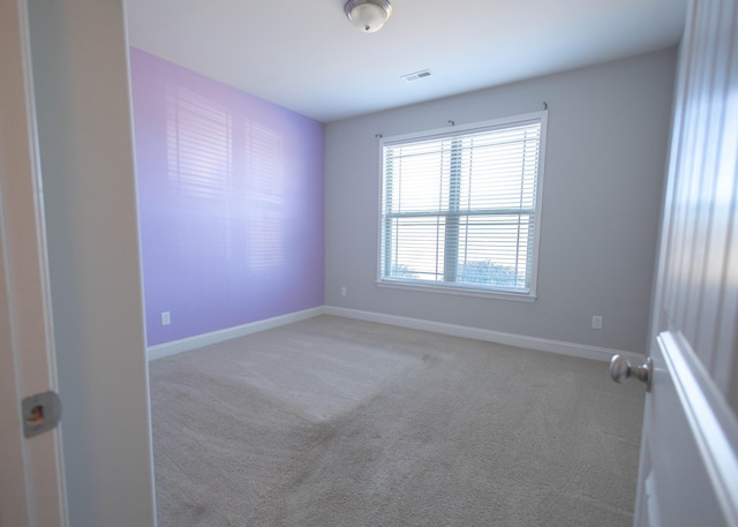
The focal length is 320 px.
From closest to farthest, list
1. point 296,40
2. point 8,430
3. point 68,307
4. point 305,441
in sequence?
1. point 8,430
2. point 68,307
3. point 305,441
4. point 296,40

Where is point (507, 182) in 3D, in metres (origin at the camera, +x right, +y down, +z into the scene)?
(1.46, -0.85, 3.36)

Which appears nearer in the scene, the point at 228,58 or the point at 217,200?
the point at 228,58

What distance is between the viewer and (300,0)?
2.10m

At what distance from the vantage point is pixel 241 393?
2.32 metres

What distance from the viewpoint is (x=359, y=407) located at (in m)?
2.15

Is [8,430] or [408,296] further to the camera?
[408,296]

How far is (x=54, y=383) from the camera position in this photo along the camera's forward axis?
0.47 metres

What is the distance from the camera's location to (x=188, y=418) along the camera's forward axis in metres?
2.01

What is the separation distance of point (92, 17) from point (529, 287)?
139 inches

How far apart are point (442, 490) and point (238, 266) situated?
2.97 metres

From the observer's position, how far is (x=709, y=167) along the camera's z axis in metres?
0.38

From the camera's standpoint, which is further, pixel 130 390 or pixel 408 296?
pixel 408 296

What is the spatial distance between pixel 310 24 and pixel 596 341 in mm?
3622

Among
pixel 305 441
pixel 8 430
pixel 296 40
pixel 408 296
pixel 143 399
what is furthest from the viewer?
pixel 408 296

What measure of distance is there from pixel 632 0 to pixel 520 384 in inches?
107

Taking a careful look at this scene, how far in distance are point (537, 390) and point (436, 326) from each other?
5.00 feet

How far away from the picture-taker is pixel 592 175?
2924mm

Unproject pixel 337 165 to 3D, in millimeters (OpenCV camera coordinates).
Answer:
(-446, -1379, 4496)

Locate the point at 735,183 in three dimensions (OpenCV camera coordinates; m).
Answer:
(0.34, -0.07, 0.30)

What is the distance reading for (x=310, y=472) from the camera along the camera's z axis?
1560 millimetres

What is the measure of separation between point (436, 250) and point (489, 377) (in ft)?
5.48

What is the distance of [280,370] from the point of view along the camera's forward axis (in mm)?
2721
